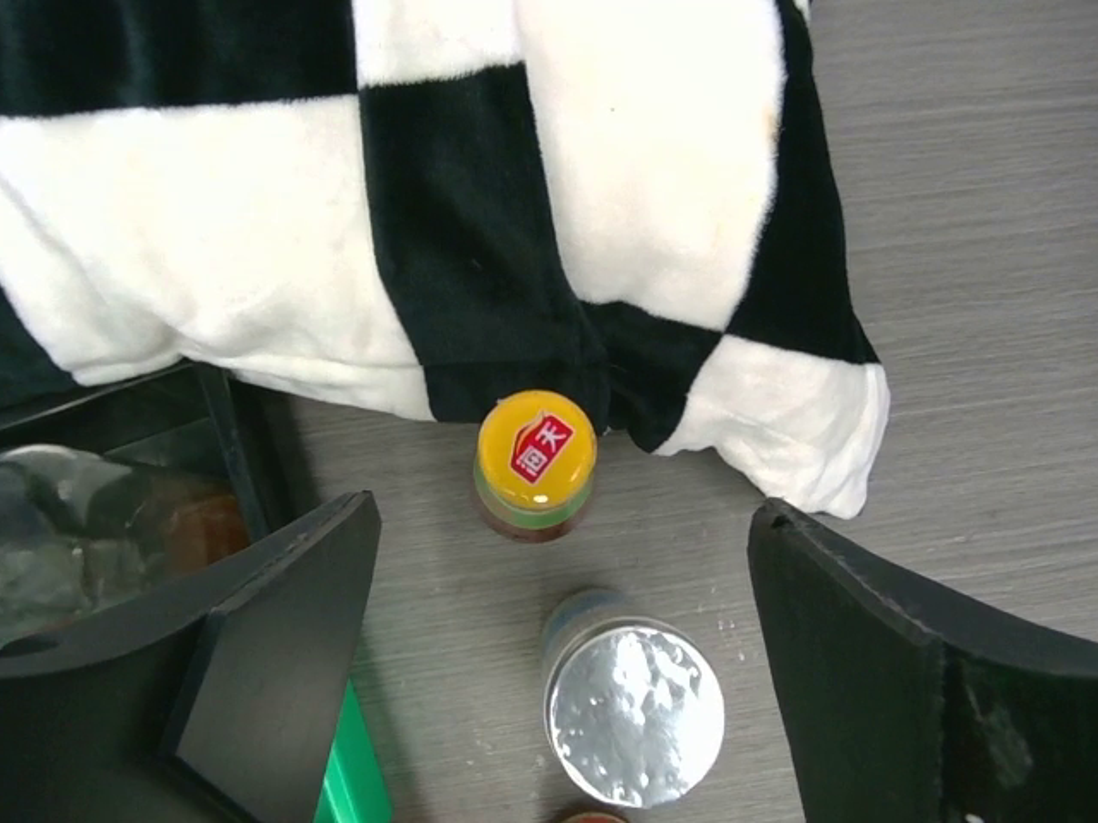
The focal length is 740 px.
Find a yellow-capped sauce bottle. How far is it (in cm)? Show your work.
Location: (536, 432)
Opposite edges: (477, 457), (593, 474)
Size in the image = √((593 − 477)² + (474 − 457)²) = 117 px
True size ≈ 3.2 cm
Distance = focal length × true size ÷ size in the image = 740 × 3.2 ÷ 117 = 20.2 cm
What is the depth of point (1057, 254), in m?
0.43
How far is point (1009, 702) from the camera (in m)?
0.06
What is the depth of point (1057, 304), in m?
0.42
